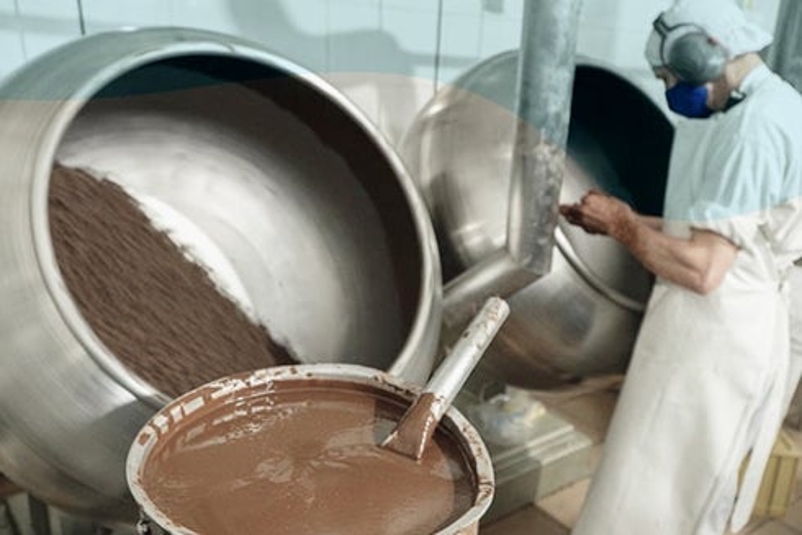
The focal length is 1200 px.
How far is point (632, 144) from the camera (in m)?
3.472
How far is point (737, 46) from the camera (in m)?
2.785
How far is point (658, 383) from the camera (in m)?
2.979
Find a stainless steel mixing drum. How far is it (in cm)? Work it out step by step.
Pixel: (581, 262)
Opposite edges: (506, 53), (588, 373)
Size in the image = sqrt((588 - 506)**2 + (373 - 53)**2) = 330 px
Physical size ~ 83.7 cm
Depth = focal length * physical size / size in the image = 1200 * 83.7 / 330 = 304.4 cm
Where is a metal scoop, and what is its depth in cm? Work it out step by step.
Pixel: (446, 382)
Opposite edges: (398, 452), (501, 300)
Size in the image = sqrt((501 - 398)**2 + (452 - 300)**2) = 184 px
Physical size ~ 31.1 cm
Depth = focal length * physical size / size in the image = 1200 * 31.1 / 184 = 202.8 cm
